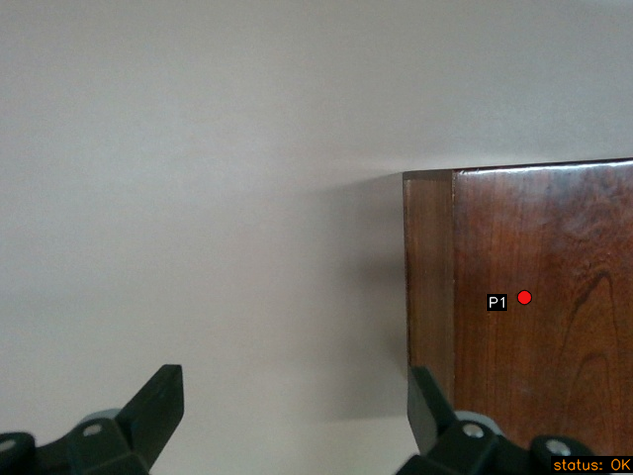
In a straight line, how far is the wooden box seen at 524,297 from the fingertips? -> 0.322 m
